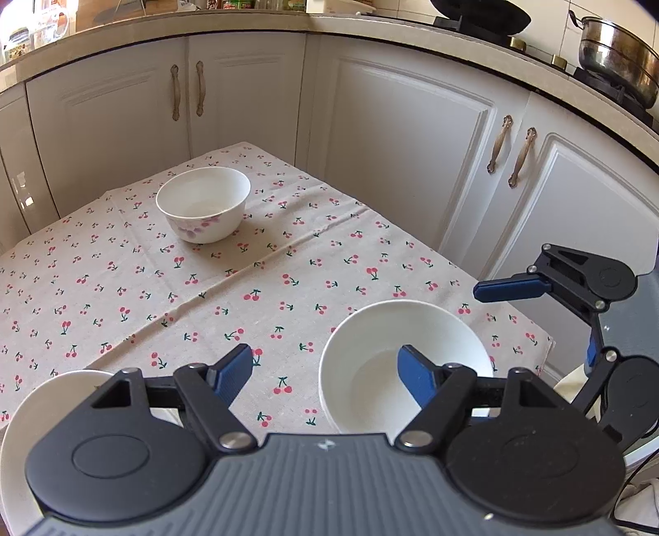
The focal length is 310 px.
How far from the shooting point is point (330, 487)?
0.043 meters

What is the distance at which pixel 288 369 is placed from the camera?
23.9 centimetres

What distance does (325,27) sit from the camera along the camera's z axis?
1.963 ft

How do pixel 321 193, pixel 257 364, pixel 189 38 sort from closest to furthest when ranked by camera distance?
pixel 257 364 → pixel 321 193 → pixel 189 38

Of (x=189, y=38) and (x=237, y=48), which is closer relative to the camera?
(x=189, y=38)

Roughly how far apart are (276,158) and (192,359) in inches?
14.84

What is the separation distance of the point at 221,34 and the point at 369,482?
0.814 metres

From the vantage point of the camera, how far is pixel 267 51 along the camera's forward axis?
0.648 meters

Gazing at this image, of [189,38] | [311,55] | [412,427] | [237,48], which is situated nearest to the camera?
[412,427]

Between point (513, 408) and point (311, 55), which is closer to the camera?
point (513, 408)

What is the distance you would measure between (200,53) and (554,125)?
0.773 meters

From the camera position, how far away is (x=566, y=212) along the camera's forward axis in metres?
0.480

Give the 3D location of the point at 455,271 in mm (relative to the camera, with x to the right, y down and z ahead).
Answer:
(153, -7, 341)

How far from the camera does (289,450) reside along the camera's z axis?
0.053m

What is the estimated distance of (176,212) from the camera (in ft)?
1.081

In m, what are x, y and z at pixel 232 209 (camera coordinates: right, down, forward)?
(-0.095, -0.068, 0.295)

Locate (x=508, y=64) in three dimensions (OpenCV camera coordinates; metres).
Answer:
(0.338, -0.393, 0.390)

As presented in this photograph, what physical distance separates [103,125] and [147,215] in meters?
0.356

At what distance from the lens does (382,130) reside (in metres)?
0.729

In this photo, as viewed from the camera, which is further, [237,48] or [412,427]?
[237,48]

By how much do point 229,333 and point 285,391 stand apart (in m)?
0.073

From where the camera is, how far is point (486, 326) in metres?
0.286

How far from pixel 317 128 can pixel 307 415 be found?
2.842 feet
